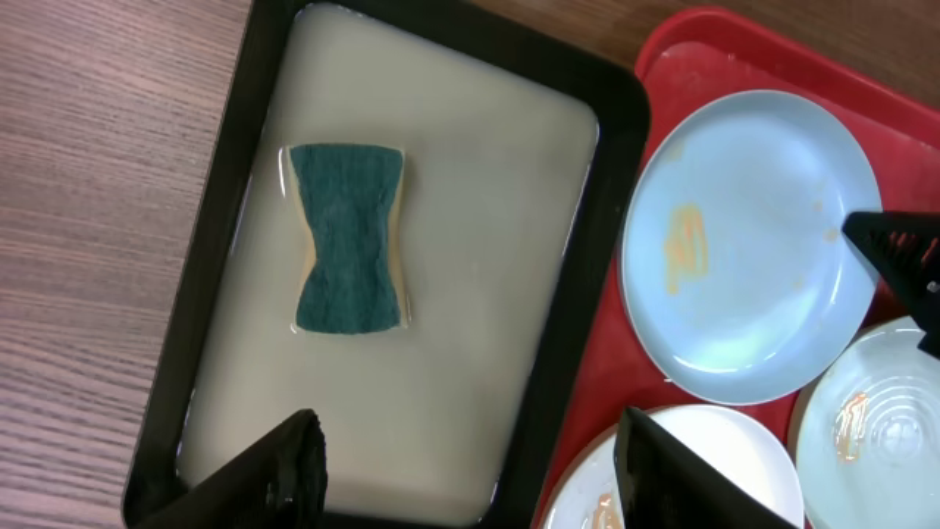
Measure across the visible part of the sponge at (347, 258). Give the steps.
Physical span: about 8.6 cm
Opposite edges: (347, 144), (347, 334)
Span in the image = 334 - 144 = 190 px
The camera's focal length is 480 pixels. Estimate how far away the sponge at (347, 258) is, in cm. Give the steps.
Depth = focal length * physical span / span in the image = 480 * 8.6 / 190 = 21.7 cm
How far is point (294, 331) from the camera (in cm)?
24.2
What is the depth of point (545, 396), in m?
0.260
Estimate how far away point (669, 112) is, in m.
0.279
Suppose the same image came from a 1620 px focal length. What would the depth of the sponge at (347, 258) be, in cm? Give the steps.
Depth = focal length * physical span / span in the image = 1620 * 8.6 / 190 = 73.3 cm
